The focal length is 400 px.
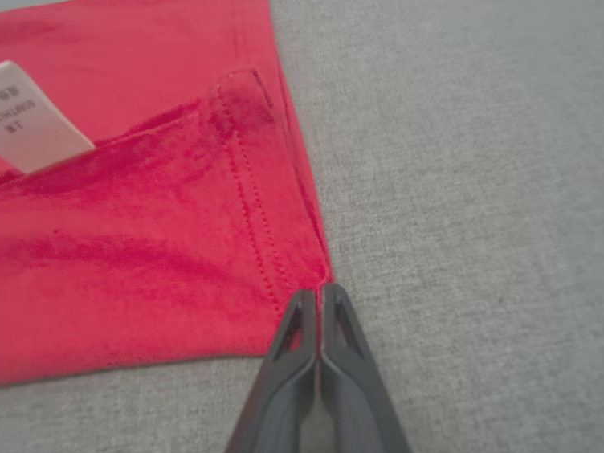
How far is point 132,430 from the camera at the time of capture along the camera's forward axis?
0.089 metres

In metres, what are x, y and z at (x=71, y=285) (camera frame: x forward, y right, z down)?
(0.113, -0.066, 0.017)

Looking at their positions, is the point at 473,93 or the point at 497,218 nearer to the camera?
the point at 497,218

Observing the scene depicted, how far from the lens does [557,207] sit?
101mm

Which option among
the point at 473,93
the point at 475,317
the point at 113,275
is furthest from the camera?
the point at 473,93

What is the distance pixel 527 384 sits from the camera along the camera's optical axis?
3.08 inches

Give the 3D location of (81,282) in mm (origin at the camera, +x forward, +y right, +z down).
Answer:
(113, -63, 16)

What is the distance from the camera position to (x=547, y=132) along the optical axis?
0.385 ft

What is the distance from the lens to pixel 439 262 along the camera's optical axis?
0.098 meters

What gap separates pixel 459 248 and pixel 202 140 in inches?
3.53

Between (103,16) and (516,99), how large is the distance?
0.200 m

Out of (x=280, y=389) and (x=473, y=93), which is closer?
(x=280, y=389)

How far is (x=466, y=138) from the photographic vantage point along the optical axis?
122mm

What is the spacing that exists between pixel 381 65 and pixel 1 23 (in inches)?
8.21

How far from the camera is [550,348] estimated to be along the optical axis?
0.082 metres

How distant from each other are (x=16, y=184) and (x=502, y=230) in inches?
6.16

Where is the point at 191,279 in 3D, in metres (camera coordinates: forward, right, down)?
(0.107, -0.030, 0.014)

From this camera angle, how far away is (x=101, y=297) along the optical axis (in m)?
0.109

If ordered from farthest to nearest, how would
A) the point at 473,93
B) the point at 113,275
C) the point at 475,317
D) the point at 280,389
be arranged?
the point at 473,93, the point at 113,275, the point at 475,317, the point at 280,389

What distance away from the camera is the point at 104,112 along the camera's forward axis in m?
0.158

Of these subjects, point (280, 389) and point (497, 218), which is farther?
point (497, 218)

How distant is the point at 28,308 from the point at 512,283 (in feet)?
0.421

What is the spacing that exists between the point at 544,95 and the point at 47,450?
172 millimetres
